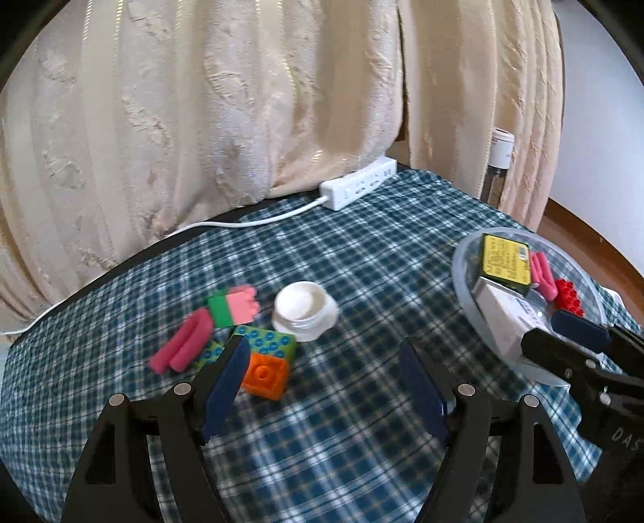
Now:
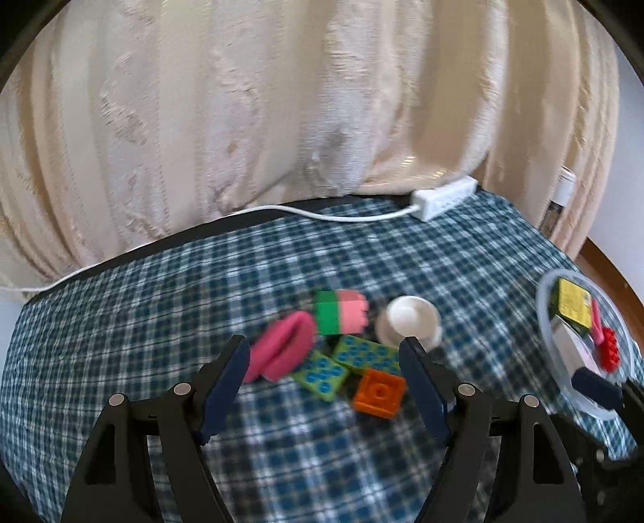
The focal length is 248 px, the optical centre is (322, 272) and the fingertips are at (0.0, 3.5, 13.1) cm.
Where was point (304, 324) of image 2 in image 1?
[200, 321]
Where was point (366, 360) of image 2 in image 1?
[254, 346]
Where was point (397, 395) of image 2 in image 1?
[277, 375]
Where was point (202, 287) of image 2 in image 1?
[139, 304]
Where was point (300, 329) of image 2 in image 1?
[197, 326]
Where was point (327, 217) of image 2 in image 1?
[242, 224]
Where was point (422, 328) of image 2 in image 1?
[311, 311]
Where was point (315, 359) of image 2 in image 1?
[213, 349]
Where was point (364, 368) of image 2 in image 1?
[252, 353]
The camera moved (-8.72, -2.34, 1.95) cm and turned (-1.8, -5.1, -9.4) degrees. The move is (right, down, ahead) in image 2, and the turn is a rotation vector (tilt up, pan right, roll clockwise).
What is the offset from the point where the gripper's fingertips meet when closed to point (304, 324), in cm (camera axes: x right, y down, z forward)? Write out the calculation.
Same point in image 1: (200, 321)
Lens distortion: too large to triangulate
Depth ~ 20.9 cm
Right of the camera = (x - centre x) * depth / focal length = (304 - 322) * 20.9 / 248 = -1.5 cm
Down from the camera = (y - centre y) * depth / focal length = (324 - 272) * 20.9 / 248 = 4.4 cm
From the fingertips = (right, down, depth) - fingertips = (-1.5, 4.4, 20.9) - (0.0, 3.5, 13.1) = (-1.5, 0.9, 7.8) cm
Between the fingers? no
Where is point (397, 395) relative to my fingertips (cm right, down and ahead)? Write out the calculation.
Same point in image 1: (277, 375)
Lens distortion: too large to triangulate
Depth ~ 16.4 cm
Right of the camera ~ 5.6 cm
Down from the camera ~ 9.3 cm
From the fingertips = (right, down, depth) - fingertips = (5.6, 9.3, 16.4) - (0.0, 3.5, 13.1) = (5.6, 5.8, 3.3) cm
Between the fingers? no
